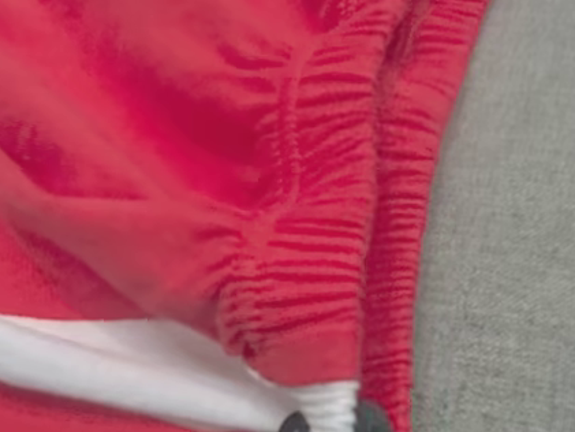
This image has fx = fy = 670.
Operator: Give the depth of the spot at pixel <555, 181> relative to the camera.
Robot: 13.1 centimetres
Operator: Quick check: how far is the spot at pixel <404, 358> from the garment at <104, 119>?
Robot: 8.9 centimetres
